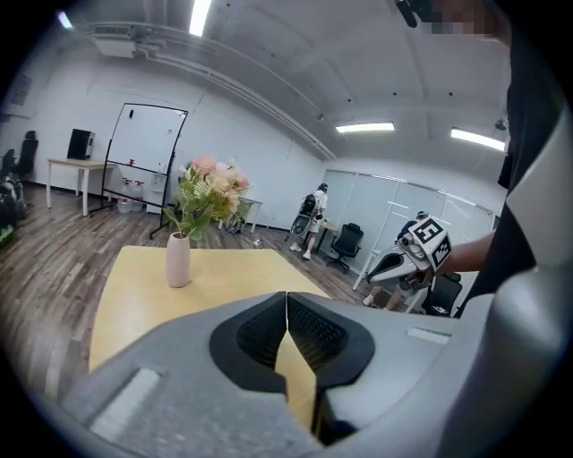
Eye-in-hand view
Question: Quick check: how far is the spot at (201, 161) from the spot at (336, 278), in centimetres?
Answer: ~265.2 centimetres.

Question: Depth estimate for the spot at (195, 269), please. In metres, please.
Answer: ~0.348 metres.

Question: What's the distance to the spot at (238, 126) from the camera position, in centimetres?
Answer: ~265.2 centimetres.

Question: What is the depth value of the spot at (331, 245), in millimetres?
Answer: ~3040 millimetres.

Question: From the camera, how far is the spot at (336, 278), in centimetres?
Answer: ~235.4 centimetres.

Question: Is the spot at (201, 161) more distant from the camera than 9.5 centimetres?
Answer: Yes.

